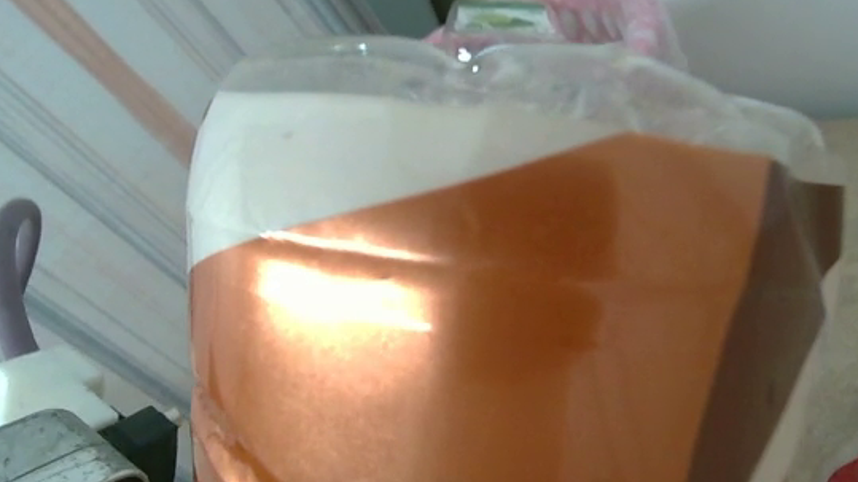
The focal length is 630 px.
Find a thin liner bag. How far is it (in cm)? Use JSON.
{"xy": [510, 325], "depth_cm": 5.3}
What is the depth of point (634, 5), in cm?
30.9
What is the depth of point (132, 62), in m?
0.63
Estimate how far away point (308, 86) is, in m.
0.06
